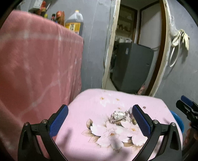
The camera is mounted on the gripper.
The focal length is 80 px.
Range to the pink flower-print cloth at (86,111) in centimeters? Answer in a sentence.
The camera depth at the pink flower-print cloth at (86,111) is 22.2 centimetres.

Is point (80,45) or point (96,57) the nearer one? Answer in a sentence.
Of point (80,45) and point (96,57), the shallower in depth is point (80,45).

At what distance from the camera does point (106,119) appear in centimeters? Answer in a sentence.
The z-distance from the camera to point (106,119) is 20.4 centimetres.

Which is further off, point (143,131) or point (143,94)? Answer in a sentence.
Of point (143,131) and point (143,94), the one with the larger depth is point (143,94).

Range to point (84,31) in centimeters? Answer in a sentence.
The z-distance from the camera to point (84,31) is 48.8 centimetres.

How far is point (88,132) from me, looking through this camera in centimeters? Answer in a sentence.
The distance from the camera to point (88,132) is 15.8 centimetres.

